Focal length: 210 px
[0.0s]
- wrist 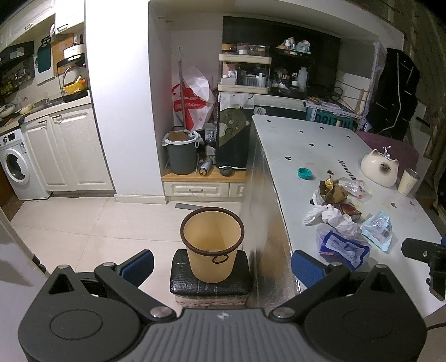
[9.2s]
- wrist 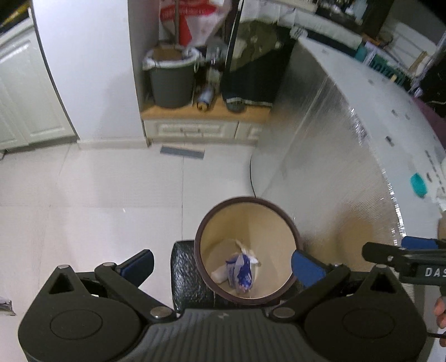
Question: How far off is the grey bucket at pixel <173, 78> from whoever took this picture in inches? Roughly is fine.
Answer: 30 inches.

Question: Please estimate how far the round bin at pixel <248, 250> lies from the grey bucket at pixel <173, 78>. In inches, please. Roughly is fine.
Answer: 29 inches.

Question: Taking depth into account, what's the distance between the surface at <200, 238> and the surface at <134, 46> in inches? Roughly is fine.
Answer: 30 inches.

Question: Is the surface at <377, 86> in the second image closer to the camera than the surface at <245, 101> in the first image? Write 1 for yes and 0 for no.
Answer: 1

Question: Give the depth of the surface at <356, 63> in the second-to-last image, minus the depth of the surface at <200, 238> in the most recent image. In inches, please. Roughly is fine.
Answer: 22 inches.

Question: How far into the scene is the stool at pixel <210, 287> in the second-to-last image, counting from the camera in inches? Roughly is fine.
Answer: 34 inches.

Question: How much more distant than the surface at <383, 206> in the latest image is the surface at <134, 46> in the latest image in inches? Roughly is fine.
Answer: 12 inches.

